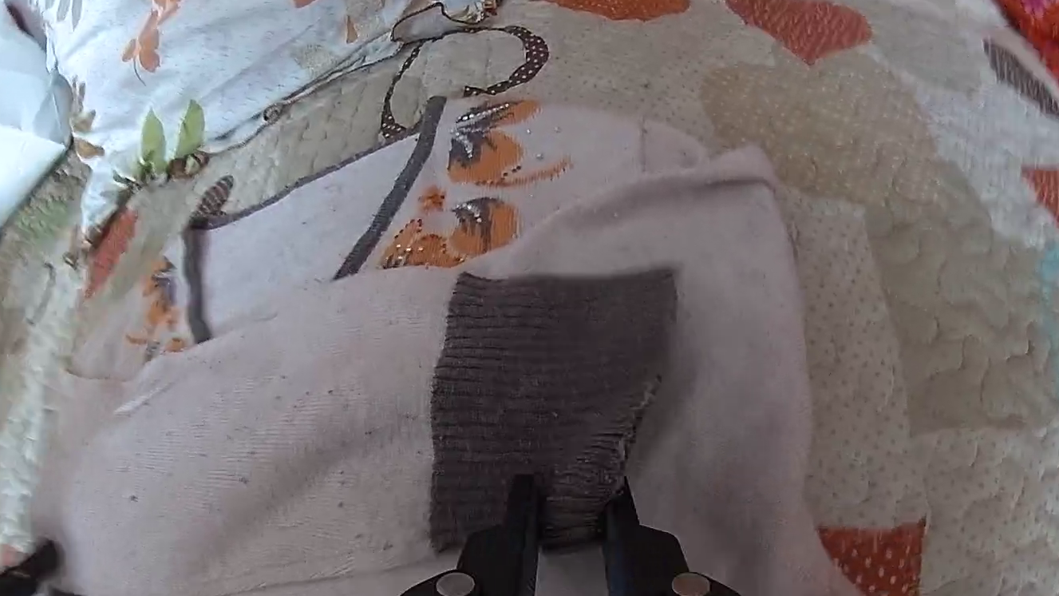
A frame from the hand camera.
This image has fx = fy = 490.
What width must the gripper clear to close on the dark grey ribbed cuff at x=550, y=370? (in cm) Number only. 5.8
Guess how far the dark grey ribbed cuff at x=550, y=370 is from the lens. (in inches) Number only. 5.2
